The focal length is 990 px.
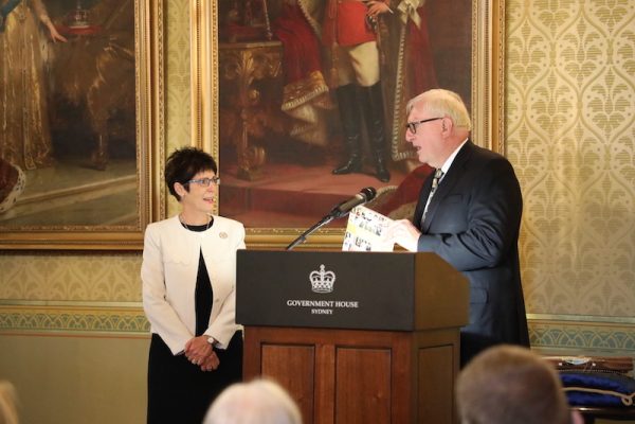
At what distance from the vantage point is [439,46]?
5.97 meters

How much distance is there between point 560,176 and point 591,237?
40cm

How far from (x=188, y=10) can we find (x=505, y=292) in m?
3.25

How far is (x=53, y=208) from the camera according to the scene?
6.74 m

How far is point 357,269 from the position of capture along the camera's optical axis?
11.6 feet

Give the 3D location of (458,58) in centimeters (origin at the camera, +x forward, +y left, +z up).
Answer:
(593, -85, 92)

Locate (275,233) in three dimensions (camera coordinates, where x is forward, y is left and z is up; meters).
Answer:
(6.24, 0.26, -0.14)

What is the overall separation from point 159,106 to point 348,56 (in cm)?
132

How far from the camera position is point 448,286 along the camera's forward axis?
146 inches

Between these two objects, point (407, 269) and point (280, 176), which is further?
point (280, 176)

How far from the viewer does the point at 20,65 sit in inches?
268

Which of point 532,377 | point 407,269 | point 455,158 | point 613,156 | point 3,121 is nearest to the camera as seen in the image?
point 532,377

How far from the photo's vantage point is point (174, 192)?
5.36 m

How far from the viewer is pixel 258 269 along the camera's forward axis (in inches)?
144

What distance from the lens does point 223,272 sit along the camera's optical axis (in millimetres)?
5266

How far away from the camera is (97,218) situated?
21.8ft

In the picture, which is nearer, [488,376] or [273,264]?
[488,376]

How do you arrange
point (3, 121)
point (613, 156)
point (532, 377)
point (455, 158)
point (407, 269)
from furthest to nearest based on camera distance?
point (3, 121), point (613, 156), point (455, 158), point (407, 269), point (532, 377)

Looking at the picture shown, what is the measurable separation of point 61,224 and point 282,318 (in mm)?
3524

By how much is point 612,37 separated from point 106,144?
10.8 ft

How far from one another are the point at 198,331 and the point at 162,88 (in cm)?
199

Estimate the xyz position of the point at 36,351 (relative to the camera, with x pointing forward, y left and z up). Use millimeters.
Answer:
(6805, 1932, -957)

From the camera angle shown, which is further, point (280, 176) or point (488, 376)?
point (280, 176)
